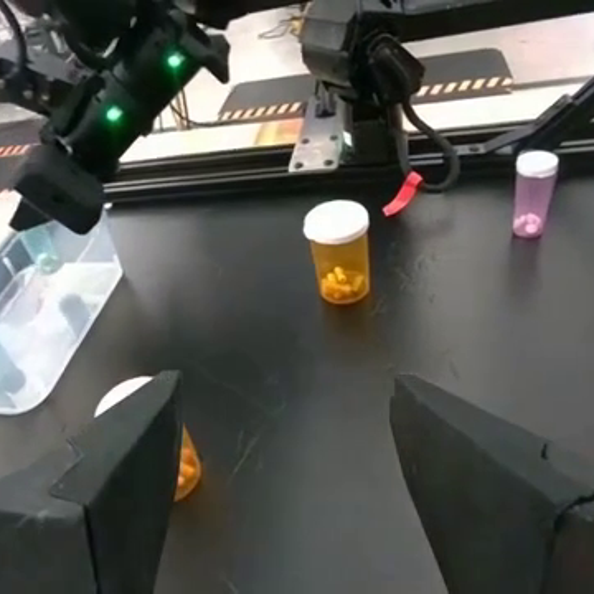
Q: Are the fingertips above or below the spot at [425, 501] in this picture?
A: Above.
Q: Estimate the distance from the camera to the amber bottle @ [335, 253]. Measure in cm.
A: 37.6cm.
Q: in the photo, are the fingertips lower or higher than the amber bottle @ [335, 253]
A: Lower.
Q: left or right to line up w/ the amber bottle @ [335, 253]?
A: Right.
